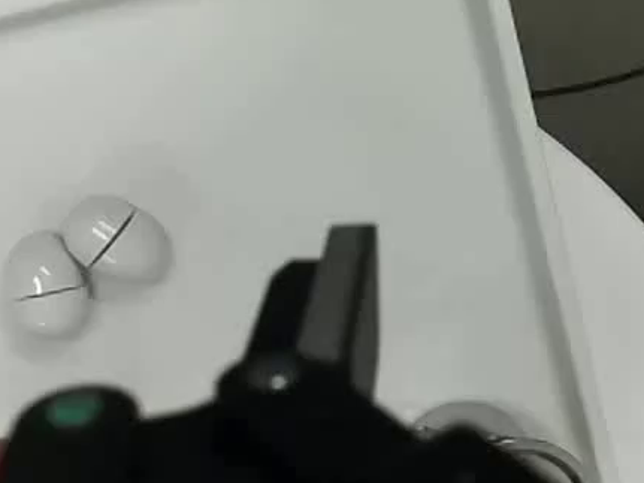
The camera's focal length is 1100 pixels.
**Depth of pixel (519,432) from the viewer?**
Approx. 65.3 cm.

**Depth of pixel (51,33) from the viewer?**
Approx. 61.5 cm.

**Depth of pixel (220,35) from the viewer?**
Approx. 61.8 cm.

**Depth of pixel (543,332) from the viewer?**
Approx. 65.5 cm.

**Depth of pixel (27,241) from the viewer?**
Approx. 62.8 cm.

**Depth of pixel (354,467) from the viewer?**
Approx. 10.2 cm.

